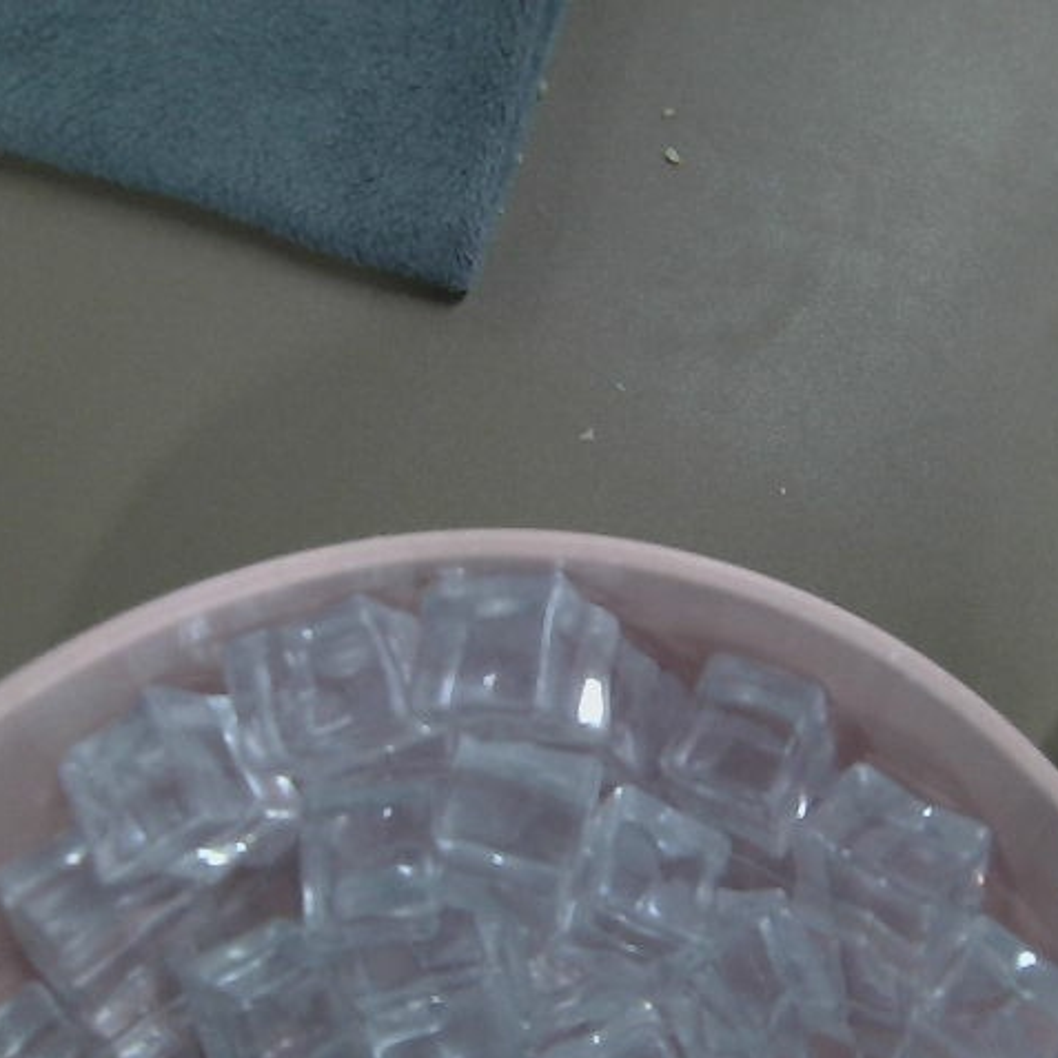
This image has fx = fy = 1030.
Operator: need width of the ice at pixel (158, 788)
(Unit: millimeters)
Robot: about 23mm
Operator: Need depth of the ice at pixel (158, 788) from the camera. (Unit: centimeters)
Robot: about 14.0cm
